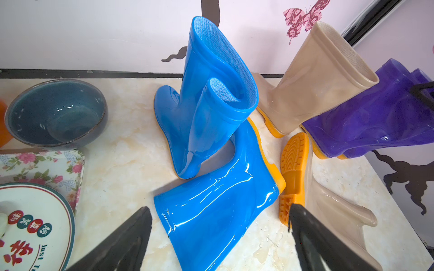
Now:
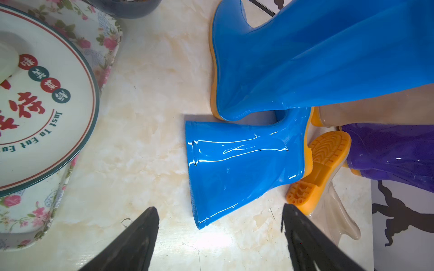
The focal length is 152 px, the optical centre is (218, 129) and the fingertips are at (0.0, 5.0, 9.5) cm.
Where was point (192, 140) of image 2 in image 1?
[163, 212]
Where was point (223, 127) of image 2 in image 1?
[186, 186]
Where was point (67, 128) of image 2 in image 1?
[52, 256]
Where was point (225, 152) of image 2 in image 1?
[196, 207]
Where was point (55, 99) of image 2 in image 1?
[39, 235]
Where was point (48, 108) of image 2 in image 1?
[35, 246]
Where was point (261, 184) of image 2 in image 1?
[241, 218]
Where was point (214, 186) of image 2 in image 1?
[197, 242]
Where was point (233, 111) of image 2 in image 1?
[188, 169]
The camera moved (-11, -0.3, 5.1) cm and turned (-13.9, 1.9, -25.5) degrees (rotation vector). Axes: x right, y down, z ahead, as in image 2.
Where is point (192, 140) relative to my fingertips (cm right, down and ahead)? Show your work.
Match in image 1: (163, 212)
Lens distortion: small
Corrected for the turn = (163, 212) rotated by (13.9, -1.9, 25.5) degrees = (141, 141)
Parallax in x = 141 - 192 = -51 px
Pixels from centre = 141 - 218 = -77 px
Depth = (focal length * move right - pixels from centre * move ahead) / parallax = (152 * (-11) - (-77) * 5.1) / (-51) = (-1672 - (-392.7)) / (-51) = -1279.3 / (-51) = 25.1 cm
Right of the camera = (x - centre x) * depth / focal length = (192 - 218) * 25.1 / 152 = -4.3 cm
Down from the camera = (y - centre y) * depth / focal length = (140 - 129) * 25.1 / 152 = 1.8 cm
From the fingertips = (right, down, depth) - fingertips = (-4.3, 1.8, 25.1) - (0.0, 5.0, 9.5) = (-4.3, -3.2, 15.6) cm
Would the fingertips close on that exact spot? no
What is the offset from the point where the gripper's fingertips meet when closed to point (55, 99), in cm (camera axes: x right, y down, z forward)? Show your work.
Match in image 1: (39, 235)
Lens distortion: small
Corrected for the turn = (39, 235) rotated by (13.9, -1.9, 25.5) degrees = (20, 110)
Parallax in x = 20 - 55 = -35 px
Pixels from centre = 20 - 218 = -198 px
Depth = (focal length * move right - pixels from centre * move ahead) / parallax = (152 * (-11) - (-198) * 5.1) / (-35) = (-1672 - (-1009.8)) / (-35) = -662.2 / (-35) = 18.9 cm
Right of the camera ~ -20.4 cm
Down from the camera ~ -3.5 cm
From the fingertips = (right, down, depth) - fingertips = (-20.4, -3.5, 18.9) - (0.0, 5.0, 9.5) = (-20.4, -8.5, 9.4) cm
Would the fingertips close on that exact spot? no
